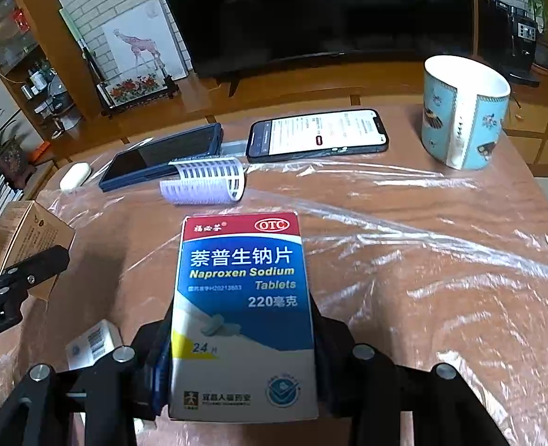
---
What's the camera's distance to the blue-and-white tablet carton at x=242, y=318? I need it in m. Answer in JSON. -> {"value_m": 0.087}
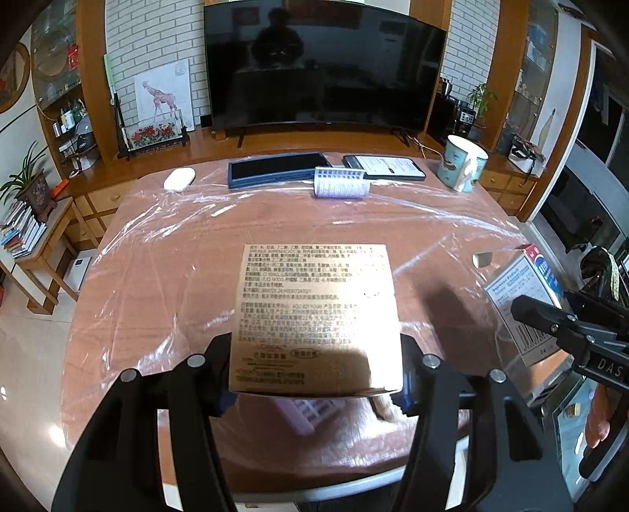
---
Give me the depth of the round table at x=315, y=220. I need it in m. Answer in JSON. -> {"value_m": 0.298}
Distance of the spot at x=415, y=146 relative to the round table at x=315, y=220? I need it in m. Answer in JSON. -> {"value_m": 1.312}
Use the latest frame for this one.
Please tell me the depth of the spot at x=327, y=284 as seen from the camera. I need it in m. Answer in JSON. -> {"value_m": 0.085}
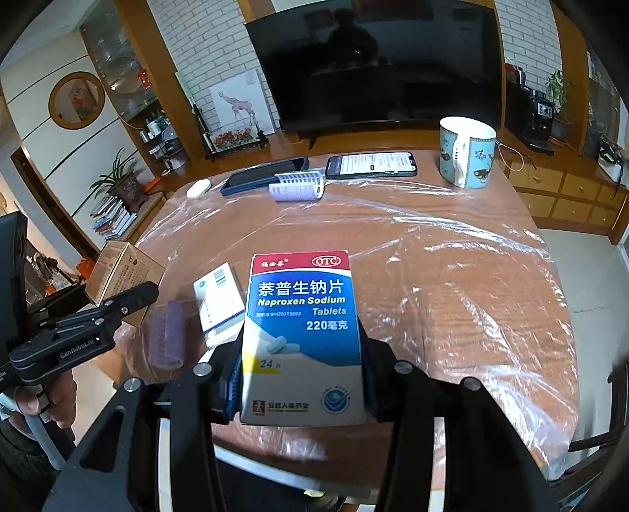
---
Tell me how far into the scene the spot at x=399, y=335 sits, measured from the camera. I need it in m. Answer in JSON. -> {"value_m": 0.188}
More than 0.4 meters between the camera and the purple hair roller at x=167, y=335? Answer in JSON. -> {"value": false}
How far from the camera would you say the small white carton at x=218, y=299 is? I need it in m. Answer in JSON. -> {"value_m": 0.246}
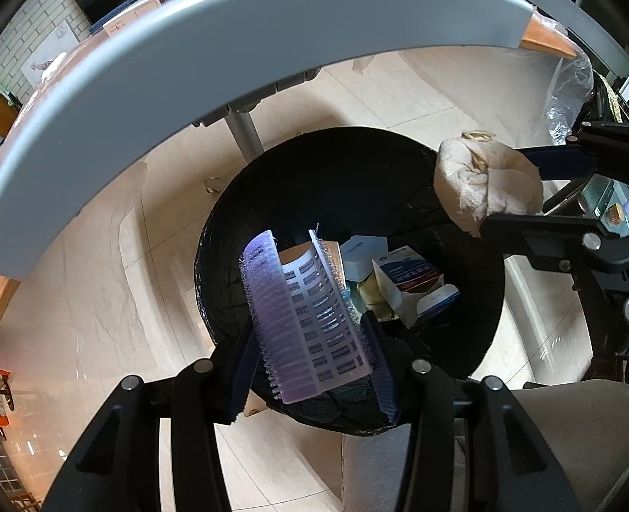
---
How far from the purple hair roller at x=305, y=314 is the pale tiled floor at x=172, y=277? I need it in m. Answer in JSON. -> {"value_m": 0.988}
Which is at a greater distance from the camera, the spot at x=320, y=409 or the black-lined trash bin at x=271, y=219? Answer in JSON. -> {"value": "black-lined trash bin at x=271, y=219"}
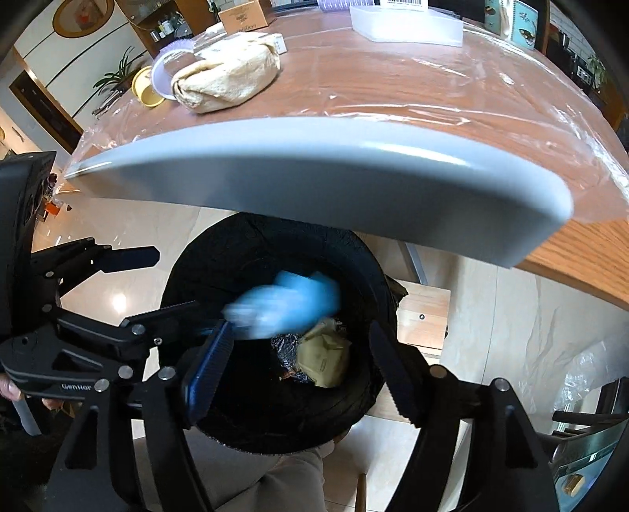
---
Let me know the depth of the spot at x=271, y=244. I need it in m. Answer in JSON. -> {"value_m": 0.268}
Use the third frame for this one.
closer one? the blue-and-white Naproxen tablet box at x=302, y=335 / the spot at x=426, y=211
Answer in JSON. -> {"value": "blue-and-white Naproxen tablet box at x=302, y=335"}
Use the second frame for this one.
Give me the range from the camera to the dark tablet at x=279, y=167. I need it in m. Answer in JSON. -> {"value_m": 0.343}
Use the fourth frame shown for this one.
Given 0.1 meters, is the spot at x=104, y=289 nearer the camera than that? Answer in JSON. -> {"value": false}
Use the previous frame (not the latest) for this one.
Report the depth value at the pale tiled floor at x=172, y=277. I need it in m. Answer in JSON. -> {"value_m": 0.901}
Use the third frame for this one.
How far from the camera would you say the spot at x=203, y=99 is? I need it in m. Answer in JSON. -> {"value_m": 1.416}
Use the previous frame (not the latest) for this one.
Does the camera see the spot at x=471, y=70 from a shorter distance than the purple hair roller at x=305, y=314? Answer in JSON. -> {"value": false}
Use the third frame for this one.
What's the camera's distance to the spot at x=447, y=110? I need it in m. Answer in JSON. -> {"value_m": 0.886}
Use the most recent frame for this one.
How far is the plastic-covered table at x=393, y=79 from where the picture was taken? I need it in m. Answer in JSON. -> {"value_m": 0.083}
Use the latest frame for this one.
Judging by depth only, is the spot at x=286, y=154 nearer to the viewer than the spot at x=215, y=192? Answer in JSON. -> {"value": true}
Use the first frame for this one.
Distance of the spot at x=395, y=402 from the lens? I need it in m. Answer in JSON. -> {"value_m": 0.056}
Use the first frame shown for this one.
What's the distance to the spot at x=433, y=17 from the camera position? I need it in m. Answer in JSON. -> {"value_m": 0.809}
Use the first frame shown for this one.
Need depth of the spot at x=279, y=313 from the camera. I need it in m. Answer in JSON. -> {"value_m": 0.089}
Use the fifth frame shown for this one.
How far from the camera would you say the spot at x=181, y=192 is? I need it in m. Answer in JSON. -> {"value_m": 0.091}
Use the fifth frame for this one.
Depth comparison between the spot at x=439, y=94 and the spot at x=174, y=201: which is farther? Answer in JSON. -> {"value": "spot at x=174, y=201"}
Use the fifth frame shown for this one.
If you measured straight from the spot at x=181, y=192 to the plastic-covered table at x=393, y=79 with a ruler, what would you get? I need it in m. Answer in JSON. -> {"value_m": 0.110}
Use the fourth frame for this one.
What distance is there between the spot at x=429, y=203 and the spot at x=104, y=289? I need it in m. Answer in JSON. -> {"value_m": 0.538}
